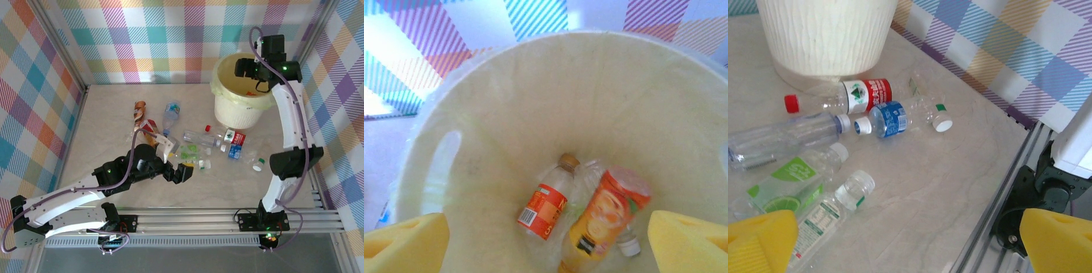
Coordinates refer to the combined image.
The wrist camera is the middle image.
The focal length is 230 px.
Farther one, the bin at <476, 100> or the red-labelled bottle at <546, 209>? -> The red-labelled bottle
What depth does the camera see point <422, 25> at? -> Around 35.3 cm
Which object, point <616, 245> or point <553, 119>, has more distance to the camera? -> Point <616, 245>
How far is it from point <553, 119> over to the red-labelled bottle at <546, 209>? -> Around 15.2 cm
Which lies at a shorter distance from the camera: point <582, 145> or point <414, 251>? -> Point <414, 251>
Depth reading at point <717, 10>? -> Around 34.6 cm
distance camera point <645, 46> -> Around 19.6 cm
